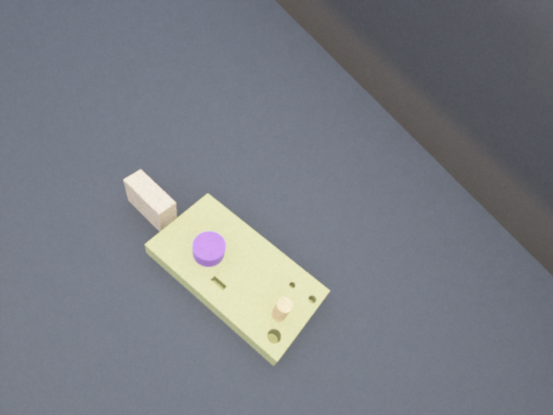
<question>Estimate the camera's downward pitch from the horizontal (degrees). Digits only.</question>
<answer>55</answer>
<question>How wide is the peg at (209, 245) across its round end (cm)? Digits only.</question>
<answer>4.0</answer>
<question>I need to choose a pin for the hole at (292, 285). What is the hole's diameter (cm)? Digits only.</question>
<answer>0.9</answer>
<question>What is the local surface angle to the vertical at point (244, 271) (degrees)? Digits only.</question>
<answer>90</answer>
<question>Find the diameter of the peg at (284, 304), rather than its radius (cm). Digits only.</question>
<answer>1.8</answer>
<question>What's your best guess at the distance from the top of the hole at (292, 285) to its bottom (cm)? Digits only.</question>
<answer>1.3</answer>
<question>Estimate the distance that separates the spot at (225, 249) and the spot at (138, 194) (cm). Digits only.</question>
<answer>12.8</answer>
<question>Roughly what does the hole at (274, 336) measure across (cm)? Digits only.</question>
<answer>1.7</answer>
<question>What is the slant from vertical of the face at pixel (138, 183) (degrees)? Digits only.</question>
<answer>90</answer>
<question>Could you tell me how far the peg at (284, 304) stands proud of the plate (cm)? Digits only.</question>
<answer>3.4</answer>
